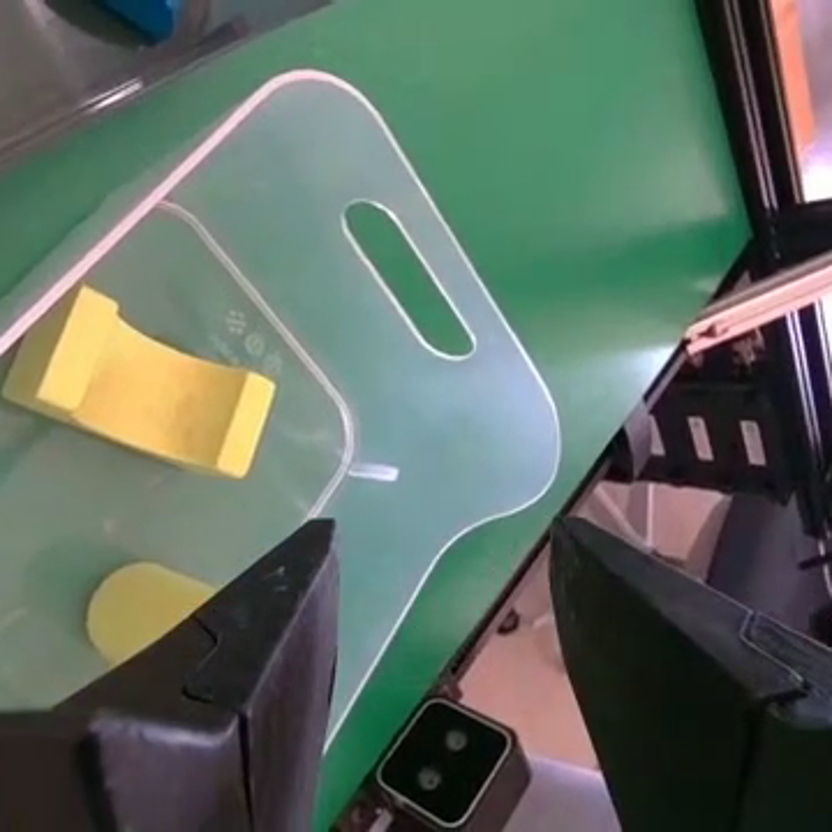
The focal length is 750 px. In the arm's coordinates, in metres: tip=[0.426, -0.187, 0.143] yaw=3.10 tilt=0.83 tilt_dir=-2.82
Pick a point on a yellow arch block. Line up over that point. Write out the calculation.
Yellow arch block: pixel (167, 403)
Spot straight below the gripper: (52, 465)
Offset right in the picture ≈ 0.023 m
Offset up in the picture ≈ 0.017 m
Picture right, in the arm's axes = (cos(yaw), sin(yaw)) = (cos(3.10), sin(3.10)) = (-0.999, 0.042)
Picture up, in the arm's axes = (-sin(yaw), cos(yaw)) = (-0.042, -0.999)
Move = offset right × picture right + offset up × picture up = 0.023 × (-0.999, 0.042) + 0.017 × (-0.042, -0.999) = (-0.024, -0.016) m
Target = tip + move = (0.426, -0.187) + (-0.024, -0.016) = (0.402, -0.203) m
Distance to move = √((-0.024)² + (-0.016)²) = 0.029 m
Already lined up (within 0.02 m)? 0.029 ≥ 0.02, so no
